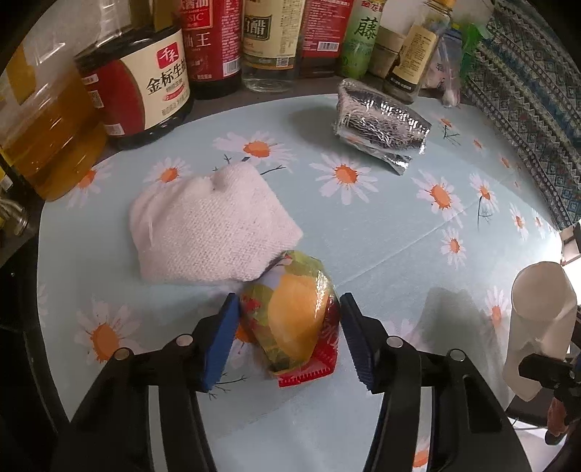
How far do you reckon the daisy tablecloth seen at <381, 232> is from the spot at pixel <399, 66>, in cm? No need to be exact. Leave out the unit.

24

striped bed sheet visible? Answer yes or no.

no

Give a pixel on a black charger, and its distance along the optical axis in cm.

not in frame

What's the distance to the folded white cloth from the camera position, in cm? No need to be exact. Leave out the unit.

10

